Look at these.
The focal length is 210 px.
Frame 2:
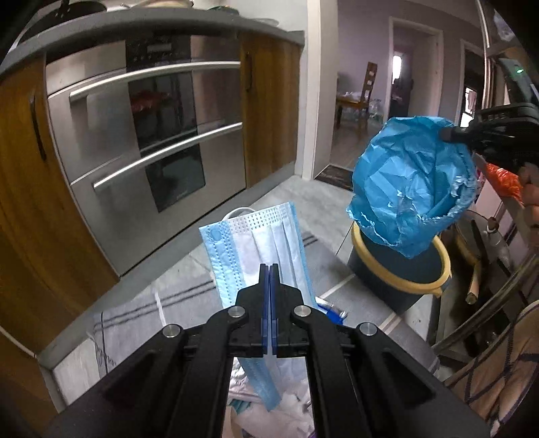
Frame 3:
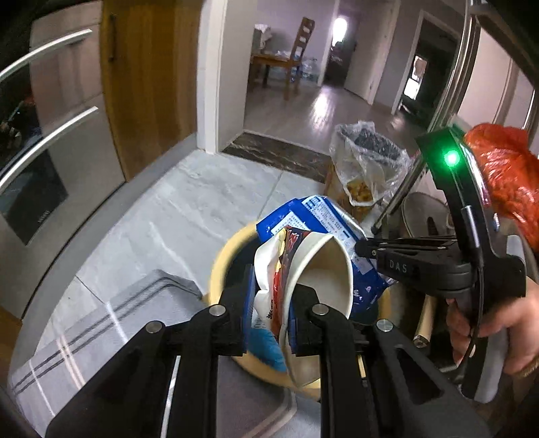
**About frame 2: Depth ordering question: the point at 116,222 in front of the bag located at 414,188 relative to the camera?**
No

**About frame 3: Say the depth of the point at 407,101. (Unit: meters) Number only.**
2.75

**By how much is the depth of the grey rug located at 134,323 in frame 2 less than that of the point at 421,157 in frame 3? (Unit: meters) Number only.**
0.17

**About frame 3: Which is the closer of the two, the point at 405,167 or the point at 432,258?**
point at 432,258

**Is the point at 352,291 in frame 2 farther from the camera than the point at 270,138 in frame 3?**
No

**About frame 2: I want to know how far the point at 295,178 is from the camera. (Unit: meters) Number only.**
1.15

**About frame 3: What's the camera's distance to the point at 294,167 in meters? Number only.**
0.92

